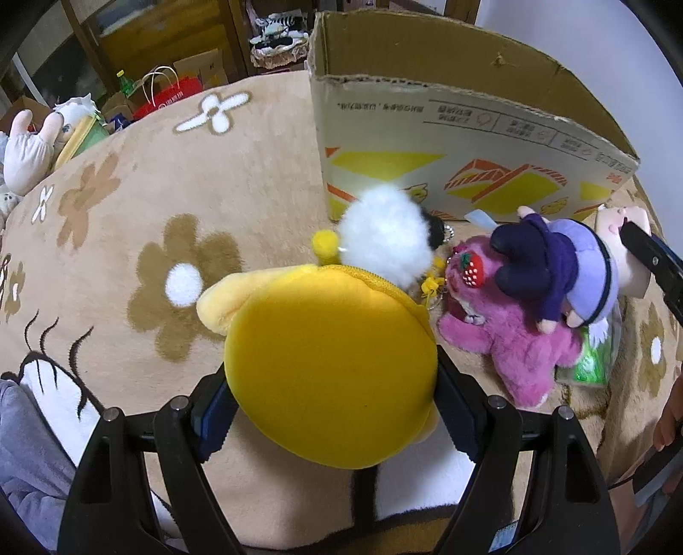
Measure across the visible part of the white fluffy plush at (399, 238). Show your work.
Actual span ≈ 5.1 cm
Endpoints: (343, 215), (432, 252)
Apparent span = √((432 − 343)² + (252 − 215)²) = 96 px
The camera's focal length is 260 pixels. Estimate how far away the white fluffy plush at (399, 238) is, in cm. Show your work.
Depth = focal length × actual span / apparent span = 260 × 5.1 / 96 = 13.8 cm
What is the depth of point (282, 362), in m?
0.080
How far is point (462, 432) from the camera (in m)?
0.067
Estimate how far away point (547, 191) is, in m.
0.131
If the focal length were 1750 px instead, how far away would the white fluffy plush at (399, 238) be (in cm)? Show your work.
Depth = focal length × actual span / apparent span = 1750 × 5.1 / 96 = 93.0 cm
